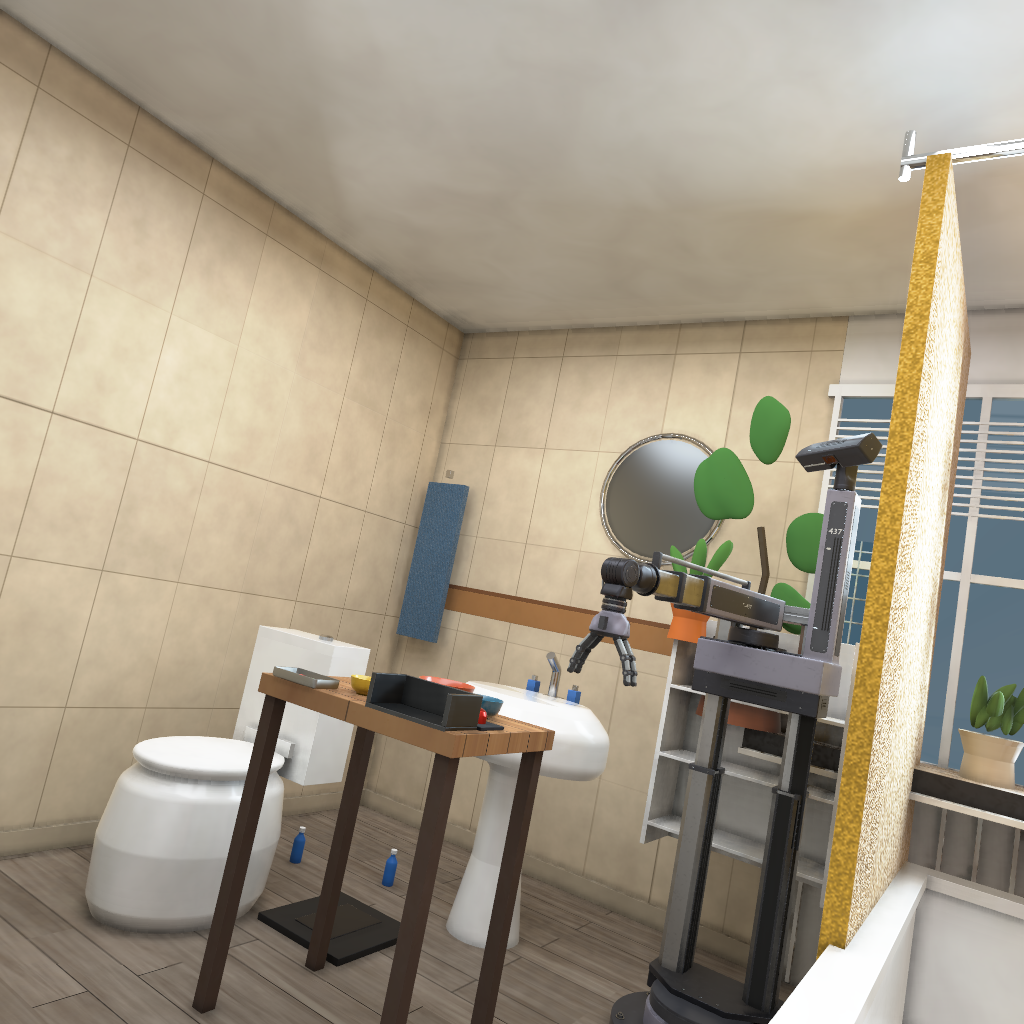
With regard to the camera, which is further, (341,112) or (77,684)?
(77,684)

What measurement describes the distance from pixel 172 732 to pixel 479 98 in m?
2.516

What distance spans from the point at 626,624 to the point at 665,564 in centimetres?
156.8

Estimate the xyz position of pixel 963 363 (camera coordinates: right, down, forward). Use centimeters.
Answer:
(148.3, -48.8, 252.6)

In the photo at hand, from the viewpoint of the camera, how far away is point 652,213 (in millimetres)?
2689

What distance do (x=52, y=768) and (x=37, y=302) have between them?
1.554 m

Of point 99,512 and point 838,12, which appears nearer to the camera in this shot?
point 838,12

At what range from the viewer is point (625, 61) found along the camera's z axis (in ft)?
6.573

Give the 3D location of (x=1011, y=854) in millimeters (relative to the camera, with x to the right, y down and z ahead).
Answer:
(1620, 1111, 2494)

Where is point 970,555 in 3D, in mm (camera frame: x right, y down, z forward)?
(1617, 153, 2712)

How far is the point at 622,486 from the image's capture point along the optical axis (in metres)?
3.523

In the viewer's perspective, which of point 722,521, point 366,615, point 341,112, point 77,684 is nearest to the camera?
point 341,112

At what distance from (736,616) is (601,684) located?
53.90 inches

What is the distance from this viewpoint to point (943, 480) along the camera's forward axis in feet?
7.647

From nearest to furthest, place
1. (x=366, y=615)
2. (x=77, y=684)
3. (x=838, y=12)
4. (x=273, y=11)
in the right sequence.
(x=838, y=12) → (x=273, y=11) → (x=77, y=684) → (x=366, y=615)

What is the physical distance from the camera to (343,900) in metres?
2.645

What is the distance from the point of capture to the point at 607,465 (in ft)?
11.799

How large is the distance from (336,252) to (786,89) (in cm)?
209.2

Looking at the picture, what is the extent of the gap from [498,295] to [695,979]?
9.315 feet

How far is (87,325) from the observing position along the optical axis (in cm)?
258.6

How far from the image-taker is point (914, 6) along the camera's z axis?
1674mm

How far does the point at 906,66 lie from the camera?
1.839 meters
